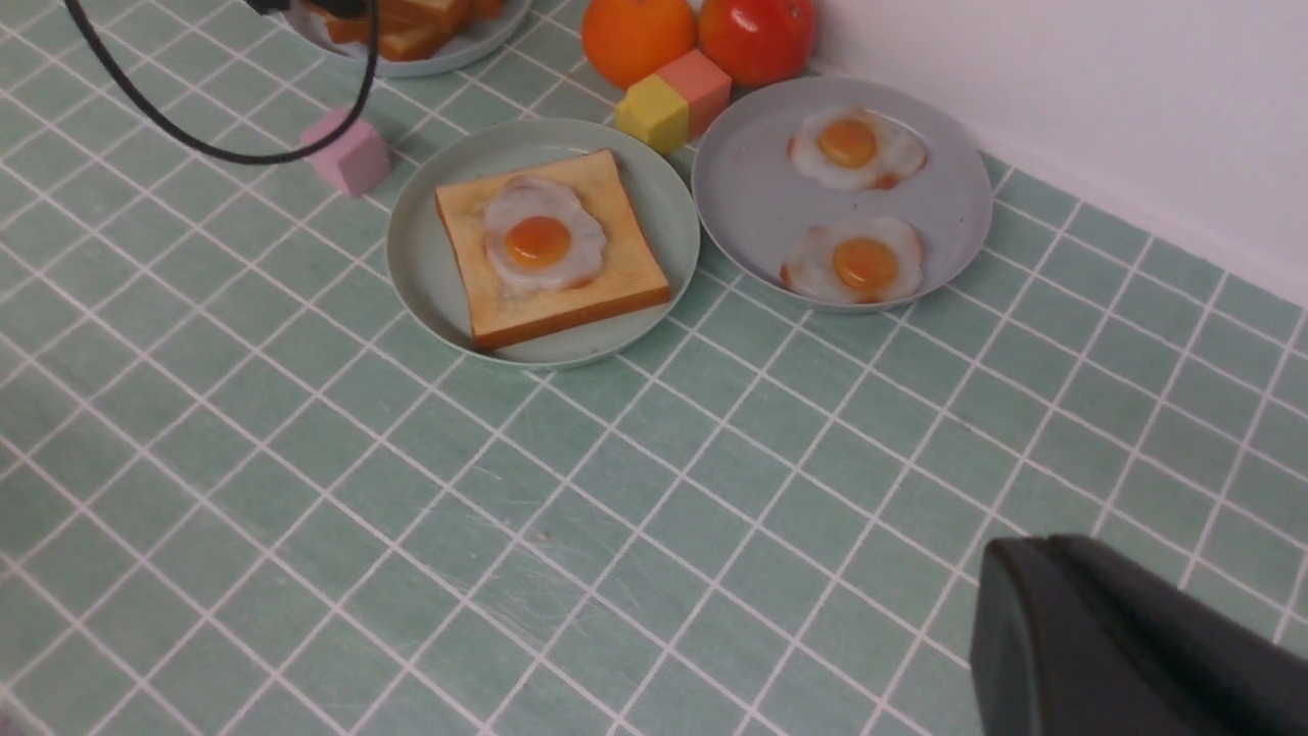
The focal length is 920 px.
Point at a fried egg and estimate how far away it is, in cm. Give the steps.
Position in the image: (539, 241)
Edges: (485, 235), (601, 229)
Size in the image = sqrt((601 - 485)^2 + (235 - 229)^2) = 116 px
Physical size: about 7.0 cm
Distance from the camera = focal length * physical size / size in the image = 920 * 7.0 / 116 = 55.5 cm
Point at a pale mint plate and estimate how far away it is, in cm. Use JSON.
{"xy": [418, 266], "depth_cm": 57.4}
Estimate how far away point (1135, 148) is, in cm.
58.0
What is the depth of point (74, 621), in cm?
46.5
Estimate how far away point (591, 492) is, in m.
0.505
